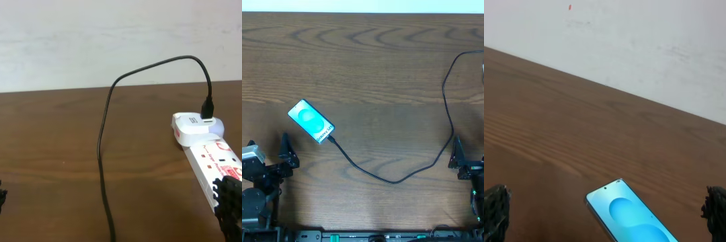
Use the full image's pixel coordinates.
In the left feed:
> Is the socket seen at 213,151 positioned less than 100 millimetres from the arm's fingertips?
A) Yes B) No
B
